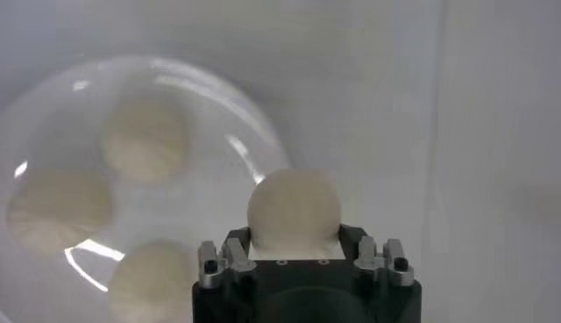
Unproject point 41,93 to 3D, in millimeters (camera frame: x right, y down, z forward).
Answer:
(-215, -65, 254)

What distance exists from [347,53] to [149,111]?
0.764 ft

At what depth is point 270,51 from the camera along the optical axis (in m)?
0.321

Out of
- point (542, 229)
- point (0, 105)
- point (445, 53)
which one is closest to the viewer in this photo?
point (0, 105)

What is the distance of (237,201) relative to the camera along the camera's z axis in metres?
0.318

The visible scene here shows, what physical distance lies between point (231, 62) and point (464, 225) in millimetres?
356

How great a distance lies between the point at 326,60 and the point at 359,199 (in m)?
0.174

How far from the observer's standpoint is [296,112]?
33.2 centimetres

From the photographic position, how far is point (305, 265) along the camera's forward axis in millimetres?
160

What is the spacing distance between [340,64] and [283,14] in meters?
0.086

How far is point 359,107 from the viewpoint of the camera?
1.159 ft

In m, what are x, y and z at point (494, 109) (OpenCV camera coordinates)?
(0.257, -0.070, 0.346)

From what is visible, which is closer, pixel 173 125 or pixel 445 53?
pixel 173 125

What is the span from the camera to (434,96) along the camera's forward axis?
1.243 ft

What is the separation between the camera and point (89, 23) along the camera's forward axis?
0.276m

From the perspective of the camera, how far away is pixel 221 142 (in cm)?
30.8

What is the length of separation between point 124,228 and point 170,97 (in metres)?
0.140

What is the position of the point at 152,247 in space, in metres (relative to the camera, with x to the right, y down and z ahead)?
(-0.135, 0.084, 0.300)

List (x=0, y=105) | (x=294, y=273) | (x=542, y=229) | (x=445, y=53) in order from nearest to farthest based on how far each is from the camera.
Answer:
(x=294, y=273) < (x=0, y=105) < (x=542, y=229) < (x=445, y=53)

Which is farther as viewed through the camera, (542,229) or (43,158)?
(542,229)

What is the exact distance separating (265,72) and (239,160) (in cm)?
10.1

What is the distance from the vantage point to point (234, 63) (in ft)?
1.020
